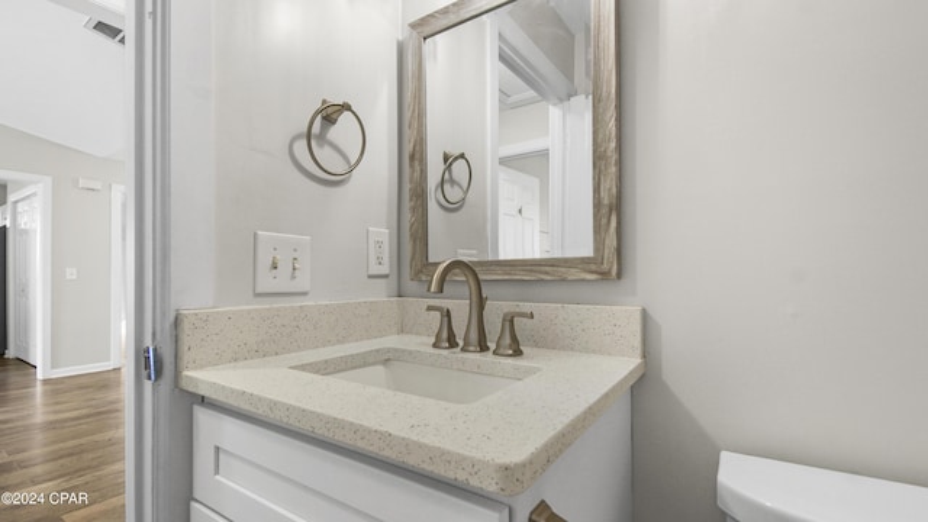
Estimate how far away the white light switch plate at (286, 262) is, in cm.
93.5
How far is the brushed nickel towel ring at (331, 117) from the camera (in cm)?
103.5
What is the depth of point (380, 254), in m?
1.183
